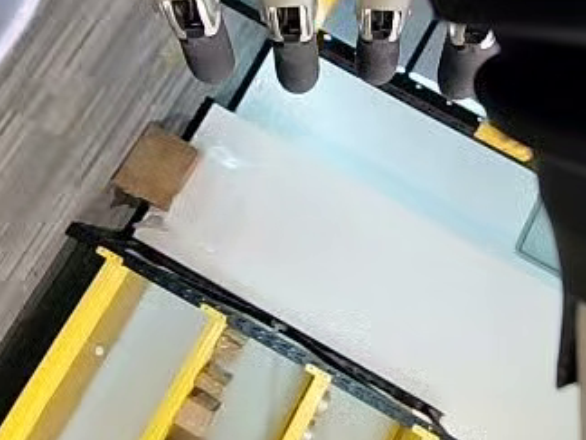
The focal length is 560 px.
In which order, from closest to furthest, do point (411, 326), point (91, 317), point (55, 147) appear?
point (55, 147) < point (91, 317) < point (411, 326)

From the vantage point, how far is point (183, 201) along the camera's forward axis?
5.433 ft

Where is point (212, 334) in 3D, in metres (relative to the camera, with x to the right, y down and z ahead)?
(-0.196, 0.279, 1.419)

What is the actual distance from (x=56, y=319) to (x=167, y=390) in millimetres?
339

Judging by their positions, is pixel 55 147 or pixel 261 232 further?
pixel 261 232

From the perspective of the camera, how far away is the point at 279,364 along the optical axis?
57.91 inches

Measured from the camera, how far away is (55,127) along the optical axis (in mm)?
1160

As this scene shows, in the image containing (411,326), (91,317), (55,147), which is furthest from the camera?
(411,326)

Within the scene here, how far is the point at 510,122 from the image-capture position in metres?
0.07

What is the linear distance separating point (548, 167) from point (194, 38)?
0.394ft

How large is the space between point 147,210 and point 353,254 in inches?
23.86

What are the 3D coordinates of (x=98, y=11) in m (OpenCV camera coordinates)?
(-0.377, -0.407, 1.116)

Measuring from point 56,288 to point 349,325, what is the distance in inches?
30.50

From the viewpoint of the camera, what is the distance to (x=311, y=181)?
67.51 inches

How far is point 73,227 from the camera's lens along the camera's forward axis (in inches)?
54.65

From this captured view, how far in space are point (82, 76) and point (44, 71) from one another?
4.32 inches

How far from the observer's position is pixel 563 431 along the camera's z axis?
5.274 feet

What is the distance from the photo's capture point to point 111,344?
1.51m

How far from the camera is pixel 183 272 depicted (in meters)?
1.54

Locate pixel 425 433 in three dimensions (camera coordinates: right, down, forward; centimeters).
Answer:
(32.1, 51.2, 137.0)

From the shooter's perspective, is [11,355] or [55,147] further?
[11,355]

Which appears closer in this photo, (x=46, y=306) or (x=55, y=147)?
(x=55, y=147)

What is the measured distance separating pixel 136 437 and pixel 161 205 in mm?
587
